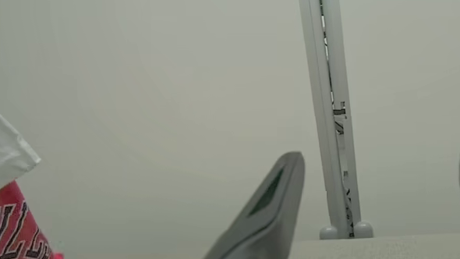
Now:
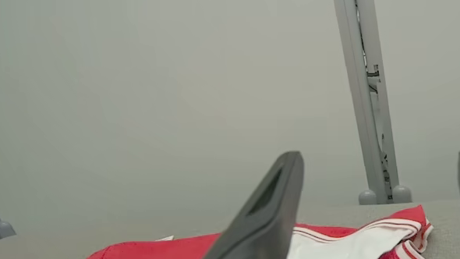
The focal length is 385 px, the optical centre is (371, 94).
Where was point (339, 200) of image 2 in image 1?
[303, 234]
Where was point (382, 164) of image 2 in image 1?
[345, 201]
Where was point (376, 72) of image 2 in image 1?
[343, 110]
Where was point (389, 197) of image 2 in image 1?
[350, 234]
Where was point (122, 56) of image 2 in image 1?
[80, 82]
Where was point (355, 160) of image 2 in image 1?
[318, 196]
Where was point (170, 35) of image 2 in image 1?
[134, 63]
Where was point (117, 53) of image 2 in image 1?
[75, 78]
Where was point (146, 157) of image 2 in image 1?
[96, 189]
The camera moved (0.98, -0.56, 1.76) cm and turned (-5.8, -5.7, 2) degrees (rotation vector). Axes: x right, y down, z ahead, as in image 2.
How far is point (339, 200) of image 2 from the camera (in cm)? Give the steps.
Match in image 1: (303, 234)
Lens distortion: small
Without the rotation = (303, 234) rotated by (5.8, 5.7, -2) degrees = (347, 191)
Shift in y = 191 - 200 = -9 px, too small to triangulate
Estimated depth ≈ 82.2 cm
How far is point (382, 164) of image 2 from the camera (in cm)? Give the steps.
Match in image 1: (345, 201)
Lens distortion: small
Without the rotation = (345, 201) rotated by (5.8, 5.7, -2) degrees = (387, 160)
Shift in x = 387 - 382 = 5 px, too small to triangulate
Estimated depth ≈ 80.6 cm
